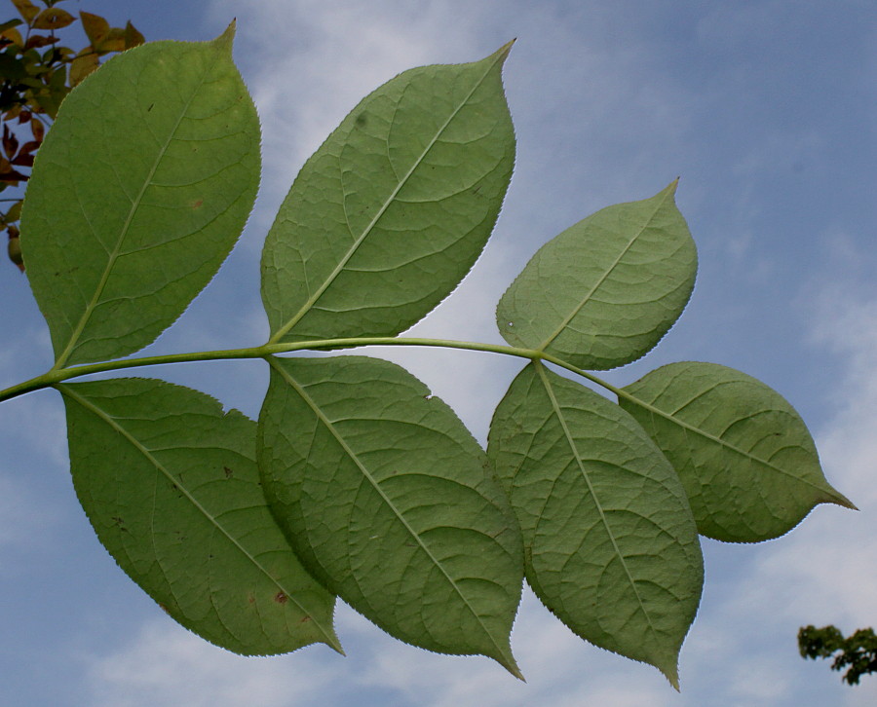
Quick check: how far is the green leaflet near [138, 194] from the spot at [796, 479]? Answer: 7 inches
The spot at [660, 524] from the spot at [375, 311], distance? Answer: 3 inches
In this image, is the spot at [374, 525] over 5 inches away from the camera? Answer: Yes
